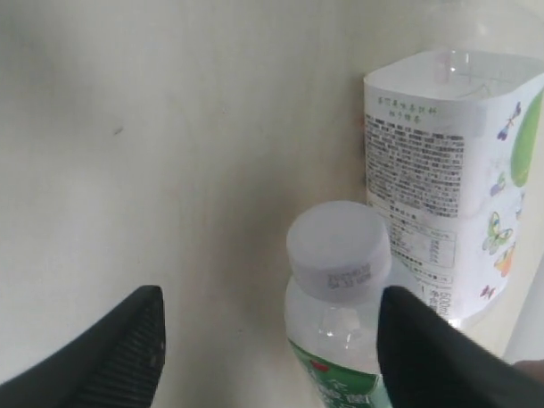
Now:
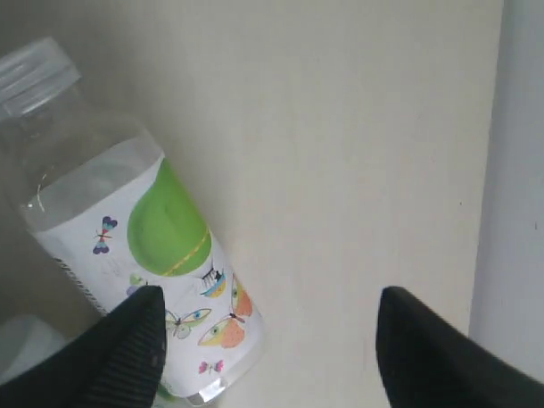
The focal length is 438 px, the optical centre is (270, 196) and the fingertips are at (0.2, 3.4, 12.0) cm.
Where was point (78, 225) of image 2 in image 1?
[505, 101]
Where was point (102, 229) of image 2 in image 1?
[513, 114]
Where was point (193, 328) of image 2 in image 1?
[500, 245]
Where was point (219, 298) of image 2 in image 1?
[518, 223]
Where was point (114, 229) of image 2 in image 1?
[517, 118]
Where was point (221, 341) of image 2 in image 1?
[502, 268]
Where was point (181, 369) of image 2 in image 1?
[472, 287]
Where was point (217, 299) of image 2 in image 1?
[517, 223]
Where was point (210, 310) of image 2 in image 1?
[512, 232]
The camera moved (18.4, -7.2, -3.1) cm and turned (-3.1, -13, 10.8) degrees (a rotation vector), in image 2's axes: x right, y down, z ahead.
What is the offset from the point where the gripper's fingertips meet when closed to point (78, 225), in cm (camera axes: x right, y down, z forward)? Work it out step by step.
Match in image 1: (505, 101)
Lens distortion: small
Without the rotation = (505, 101) rotated by (3.1, 13, -10.8) degrees = (628, -3)
Shift in x = 628 - 78 = 550 px
Pixels from centre = 628 - 270 = 358 px
Depth = (focal length × move right - pixels from centre × move ahead) / shift = (438 × 18.4 - 358 × (-3.1)) / 550 = (8059.2 - (-1109.8)) / 550 = 9169 / 550 = 16.7 cm
Right of the camera = (x - centre x) × depth / focal length = (78 - 270) × 16.7 / 438 = -7.3 cm
Down from the camera = (y - centre y) × depth / focal length = (225 - 196) × 16.7 / 438 = 1.1 cm
From the fingertips = (right, down, depth) - fingertips = (-7.3, 1.1, 16.7) - (0.2, 3.4, 12.0) = (-7.5, -2.3, 4.7) cm
Would the fingertips close on that exact spot? no
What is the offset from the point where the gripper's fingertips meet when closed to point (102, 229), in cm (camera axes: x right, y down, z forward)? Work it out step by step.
Match in image 1: (513, 114)
Lens distortion: small
Without the rotation = (513, 114) rotated by (3.1, 13, -10.8) degrees = (642, 9)
Shift in x = 642 - 102 = 540 px
Pixels from centre = 642 - 270 = 372 px
Depth = (focal length × move right - pixels from centre × move ahead) / shift = (438 × 18.4 - 372 × (-3.1)) / 540 = (8059.2 - (-1153.2)) / 540 = 9212.4 / 540 = 17.1 cm
Right of the camera = (x - centre x) × depth / focal length = (102 - 270) × 17.1 / 438 = -6.6 cm
Down from the camera = (y - centre y) × depth / focal length = (229 - 196) × 17.1 / 438 = 1.3 cm
From the fingertips = (right, down, depth) - fingertips = (-6.6, 1.3, 17.1) - (0.2, 3.4, 12.0) = (-6.8, -2.1, 5.1) cm
Would the fingertips close on that exact spot? no
